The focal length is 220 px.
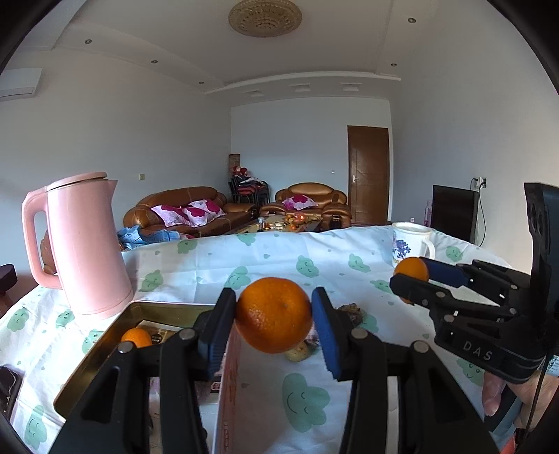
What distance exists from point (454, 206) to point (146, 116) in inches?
147.08

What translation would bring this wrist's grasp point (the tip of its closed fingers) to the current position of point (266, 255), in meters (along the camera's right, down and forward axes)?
(-0.016, 0.001, 0.322)

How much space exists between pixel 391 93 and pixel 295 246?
4476 mm

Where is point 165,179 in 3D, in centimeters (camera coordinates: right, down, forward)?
(-163.9, -90.4, 286.0)

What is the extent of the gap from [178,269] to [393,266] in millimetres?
471

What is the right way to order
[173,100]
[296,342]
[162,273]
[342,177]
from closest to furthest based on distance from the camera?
1. [296,342]
2. [162,273]
3. [173,100]
4. [342,177]

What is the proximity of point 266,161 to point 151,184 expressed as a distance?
8.379 ft

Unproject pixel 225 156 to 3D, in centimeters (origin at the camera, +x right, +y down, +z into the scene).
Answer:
(-105.1, -182.2, 438.8)

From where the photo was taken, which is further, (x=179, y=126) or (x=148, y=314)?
(x=179, y=126)

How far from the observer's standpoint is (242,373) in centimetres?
19.2

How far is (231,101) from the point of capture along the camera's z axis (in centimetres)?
395.6

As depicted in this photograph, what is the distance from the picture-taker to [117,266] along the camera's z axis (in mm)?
289

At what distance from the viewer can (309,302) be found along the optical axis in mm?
119

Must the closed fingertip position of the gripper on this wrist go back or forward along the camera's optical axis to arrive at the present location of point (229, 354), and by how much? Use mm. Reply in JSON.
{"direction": "forward", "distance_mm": 39}

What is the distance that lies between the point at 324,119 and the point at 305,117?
388 mm

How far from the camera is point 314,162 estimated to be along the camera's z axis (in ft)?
13.591

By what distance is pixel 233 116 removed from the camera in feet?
14.244

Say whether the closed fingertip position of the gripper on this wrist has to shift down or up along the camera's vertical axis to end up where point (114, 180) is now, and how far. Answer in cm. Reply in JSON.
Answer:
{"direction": "up", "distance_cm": 13.5}

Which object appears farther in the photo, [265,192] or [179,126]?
[265,192]

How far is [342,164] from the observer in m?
4.005

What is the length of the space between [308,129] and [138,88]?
3.315m

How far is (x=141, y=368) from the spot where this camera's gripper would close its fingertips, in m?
0.089

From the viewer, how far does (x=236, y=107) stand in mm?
4264

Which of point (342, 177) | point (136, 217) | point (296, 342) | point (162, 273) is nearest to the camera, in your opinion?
point (296, 342)

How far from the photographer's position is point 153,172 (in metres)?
2.608

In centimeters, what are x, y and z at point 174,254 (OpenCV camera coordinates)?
(-20.9, 3.2, 41.6)

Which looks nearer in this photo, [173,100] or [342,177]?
[173,100]
